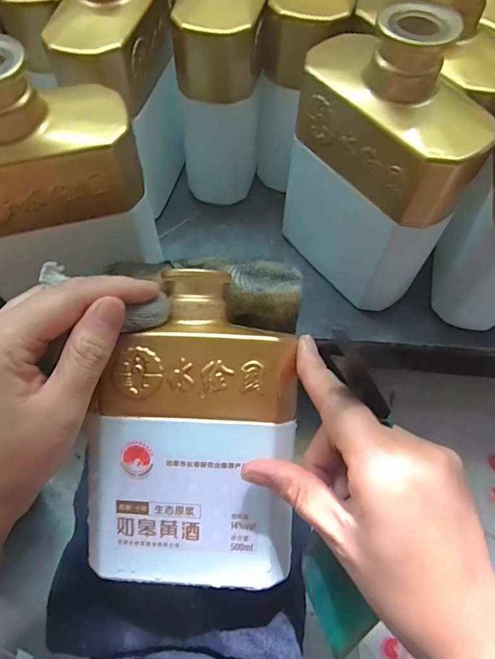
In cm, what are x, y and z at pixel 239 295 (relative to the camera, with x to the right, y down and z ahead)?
(-0.5, -1.9, 25.5)

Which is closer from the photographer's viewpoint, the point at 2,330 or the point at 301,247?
the point at 2,330

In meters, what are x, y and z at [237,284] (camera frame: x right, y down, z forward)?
(-0.006, -0.025, 0.253)

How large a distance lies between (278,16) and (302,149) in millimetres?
78

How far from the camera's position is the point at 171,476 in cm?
22.5

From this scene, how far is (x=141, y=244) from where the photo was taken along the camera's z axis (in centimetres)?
27.9

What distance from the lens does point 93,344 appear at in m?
0.196

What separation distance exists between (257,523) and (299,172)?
22.7 centimetres

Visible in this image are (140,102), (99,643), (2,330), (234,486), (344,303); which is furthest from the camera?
(344,303)

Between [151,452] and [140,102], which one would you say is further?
[140,102]

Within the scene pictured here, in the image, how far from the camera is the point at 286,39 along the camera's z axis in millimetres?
297

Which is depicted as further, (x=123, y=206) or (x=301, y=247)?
(x=301, y=247)

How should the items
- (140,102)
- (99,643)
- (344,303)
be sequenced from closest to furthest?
(99,643), (140,102), (344,303)

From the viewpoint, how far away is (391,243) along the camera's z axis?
10.73 inches

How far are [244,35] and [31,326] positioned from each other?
0.719 feet

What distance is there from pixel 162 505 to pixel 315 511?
0.081 metres

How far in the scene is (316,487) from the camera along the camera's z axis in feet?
0.658

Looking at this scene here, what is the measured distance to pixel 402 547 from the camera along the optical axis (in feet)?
0.557

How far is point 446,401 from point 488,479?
7.8 centimetres

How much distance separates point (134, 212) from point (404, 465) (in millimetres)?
200

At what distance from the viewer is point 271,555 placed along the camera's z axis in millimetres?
225

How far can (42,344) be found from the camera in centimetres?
19.9

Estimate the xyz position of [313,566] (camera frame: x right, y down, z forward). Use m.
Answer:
(0.032, 0.116, 0.209)
